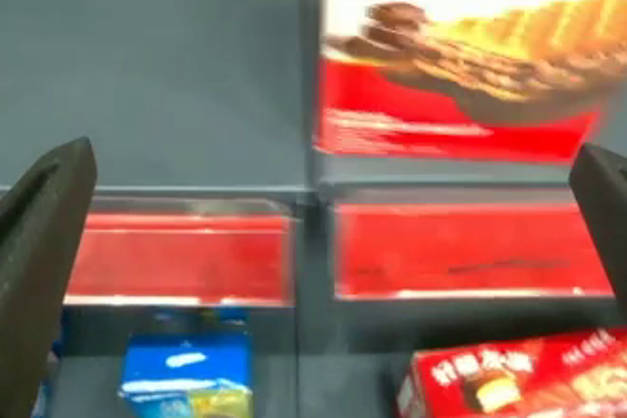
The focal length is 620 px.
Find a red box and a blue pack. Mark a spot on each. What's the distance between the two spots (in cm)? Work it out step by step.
Red box: pixel (496, 396), depth ≈ 48.0 cm
Blue pack: pixel (185, 388), depth ≈ 47.0 cm
Offset in the image plane ≈ 24.0 cm
Depth offset = 48.0 - 47.0 = 1.0 cm
Straight-line distance = √(offset in the image plane² + depth offset²) = √(24.0² + 1.0²) = 24.0 cm
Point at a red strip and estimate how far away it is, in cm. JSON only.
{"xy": [424, 249], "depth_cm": 23.4}
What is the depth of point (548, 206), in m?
0.229
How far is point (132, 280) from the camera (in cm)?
24.1
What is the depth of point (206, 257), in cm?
23.5
